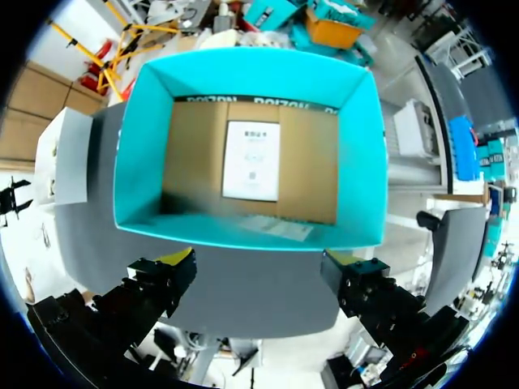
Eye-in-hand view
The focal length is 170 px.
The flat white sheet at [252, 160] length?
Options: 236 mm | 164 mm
164 mm
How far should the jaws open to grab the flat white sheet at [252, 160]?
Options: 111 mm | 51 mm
111 mm
